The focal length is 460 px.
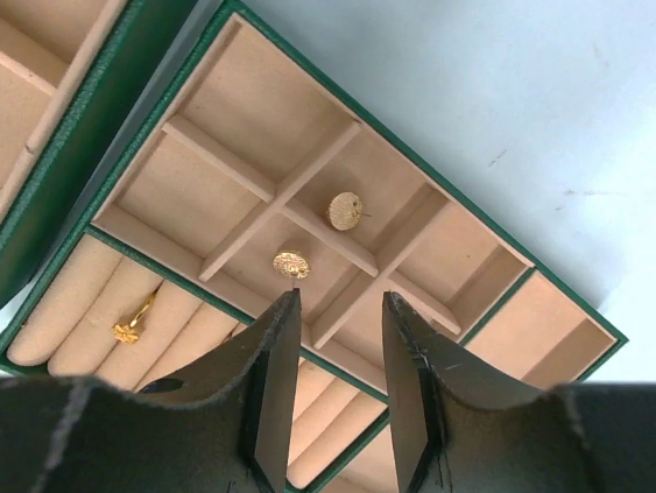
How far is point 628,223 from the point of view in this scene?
0.670ft

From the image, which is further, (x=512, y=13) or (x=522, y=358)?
(x=522, y=358)

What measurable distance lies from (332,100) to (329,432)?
0.144m

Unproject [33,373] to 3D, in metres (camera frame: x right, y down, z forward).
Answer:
(-0.111, 0.048, 0.174)

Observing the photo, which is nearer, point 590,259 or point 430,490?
point 430,490

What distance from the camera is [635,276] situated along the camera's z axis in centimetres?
21.7

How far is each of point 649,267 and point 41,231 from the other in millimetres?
258

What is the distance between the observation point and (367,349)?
0.685 ft

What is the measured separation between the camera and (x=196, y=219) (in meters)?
0.175

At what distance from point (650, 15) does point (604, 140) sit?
4.8cm

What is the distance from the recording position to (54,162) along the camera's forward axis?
0.370 feet

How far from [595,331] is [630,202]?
0.062 m

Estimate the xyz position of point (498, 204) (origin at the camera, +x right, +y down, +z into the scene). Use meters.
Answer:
(0.073, -0.018, 0.193)

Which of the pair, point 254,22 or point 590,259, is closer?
point 254,22

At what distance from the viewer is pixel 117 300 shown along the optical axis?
169 millimetres

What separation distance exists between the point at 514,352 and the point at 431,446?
0.588 ft

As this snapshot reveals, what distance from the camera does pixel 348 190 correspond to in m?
0.179

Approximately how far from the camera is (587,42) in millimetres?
170

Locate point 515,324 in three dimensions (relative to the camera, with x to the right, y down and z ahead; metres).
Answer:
(0.091, 0.038, 0.218)

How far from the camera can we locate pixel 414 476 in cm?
8.0

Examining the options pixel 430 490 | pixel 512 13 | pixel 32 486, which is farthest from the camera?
pixel 512 13

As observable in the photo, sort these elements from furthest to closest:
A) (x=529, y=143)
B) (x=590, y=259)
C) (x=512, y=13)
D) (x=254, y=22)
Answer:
(x=590, y=259), (x=529, y=143), (x=512, y=13), (x=254, y=22)

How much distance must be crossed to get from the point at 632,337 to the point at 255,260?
0.655 ft
